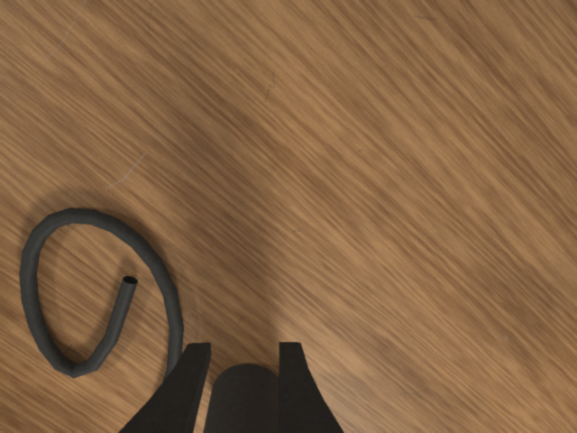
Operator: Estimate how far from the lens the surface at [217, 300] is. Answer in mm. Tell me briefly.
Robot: Depth: 197 mm.
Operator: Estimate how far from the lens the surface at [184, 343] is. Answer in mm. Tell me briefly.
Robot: Depth: 203 mm.
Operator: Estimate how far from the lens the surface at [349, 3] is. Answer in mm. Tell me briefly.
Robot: Depth: 162 mm.
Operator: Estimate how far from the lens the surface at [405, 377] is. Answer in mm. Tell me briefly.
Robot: Depth: 212 mm.
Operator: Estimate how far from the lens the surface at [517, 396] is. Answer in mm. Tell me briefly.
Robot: Depth: 217 mm.
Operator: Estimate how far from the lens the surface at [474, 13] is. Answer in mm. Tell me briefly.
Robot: Depth: 165 mm.
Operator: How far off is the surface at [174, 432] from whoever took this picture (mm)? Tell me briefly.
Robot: Close to 83 mm.
